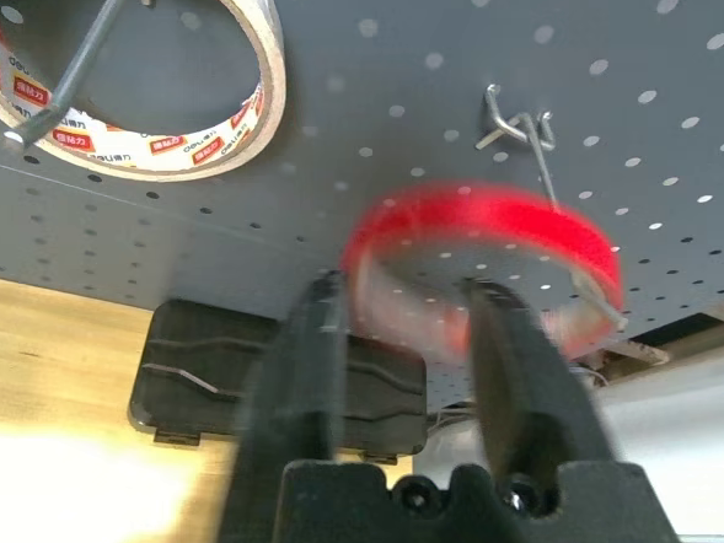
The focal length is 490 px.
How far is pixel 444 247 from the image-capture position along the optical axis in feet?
0.817

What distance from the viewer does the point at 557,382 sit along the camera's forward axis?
0.089 meters

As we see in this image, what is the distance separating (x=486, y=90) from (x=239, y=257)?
152 mm

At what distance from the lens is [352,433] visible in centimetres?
31.9

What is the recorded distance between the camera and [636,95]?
0.546 ft

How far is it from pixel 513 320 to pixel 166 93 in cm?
13.3

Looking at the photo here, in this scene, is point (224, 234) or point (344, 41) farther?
point (224, 234)

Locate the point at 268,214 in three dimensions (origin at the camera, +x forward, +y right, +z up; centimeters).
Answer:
(22.3, -4.3, 2.6)

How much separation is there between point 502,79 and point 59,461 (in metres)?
0.305

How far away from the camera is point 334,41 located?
0.151 metres

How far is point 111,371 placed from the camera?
1.020 ft

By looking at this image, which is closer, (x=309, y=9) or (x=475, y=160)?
(x=309, y=9)

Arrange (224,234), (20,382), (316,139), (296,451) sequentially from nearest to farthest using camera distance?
1. (296,451)
2. (316,139)
3. (224,234)
4. (20,382)

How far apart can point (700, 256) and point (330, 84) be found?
0.212 m

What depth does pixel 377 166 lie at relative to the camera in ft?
0.644

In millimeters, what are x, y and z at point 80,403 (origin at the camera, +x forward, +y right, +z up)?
(297, -172, -81)

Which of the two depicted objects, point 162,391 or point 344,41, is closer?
point 344,41

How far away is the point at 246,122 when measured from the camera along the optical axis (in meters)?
0.168

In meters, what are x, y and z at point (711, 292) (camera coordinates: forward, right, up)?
(0.280, 0.203, -0.013)

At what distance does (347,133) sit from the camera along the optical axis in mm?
182

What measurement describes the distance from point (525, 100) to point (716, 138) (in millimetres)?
80

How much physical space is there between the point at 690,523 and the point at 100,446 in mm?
508

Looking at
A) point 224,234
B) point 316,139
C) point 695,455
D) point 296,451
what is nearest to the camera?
point 296,451
